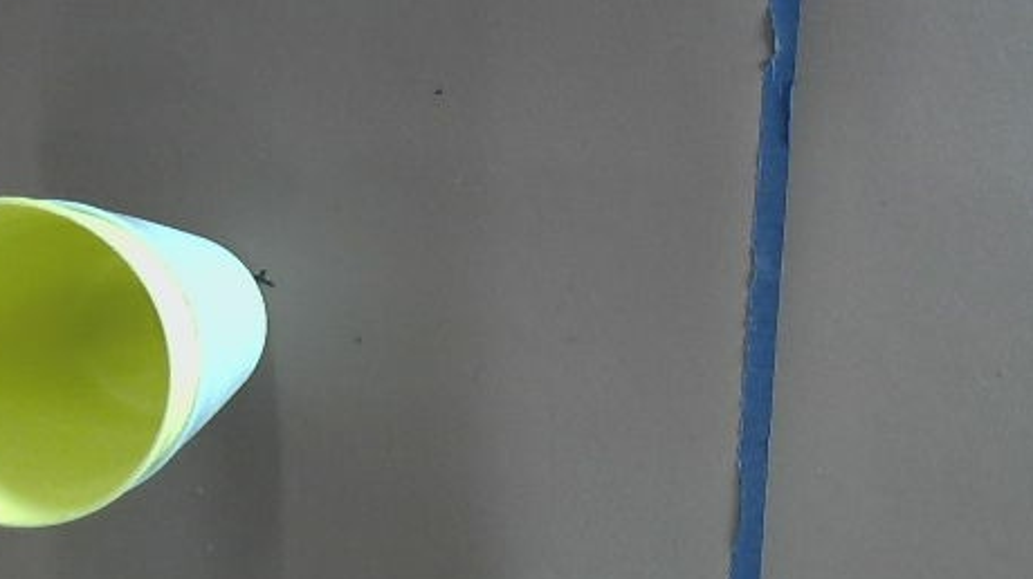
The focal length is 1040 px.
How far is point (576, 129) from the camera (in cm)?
33.6
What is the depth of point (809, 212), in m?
0.338
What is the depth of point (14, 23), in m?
0.334
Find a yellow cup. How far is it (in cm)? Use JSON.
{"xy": [50, 344], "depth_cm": 31.4}
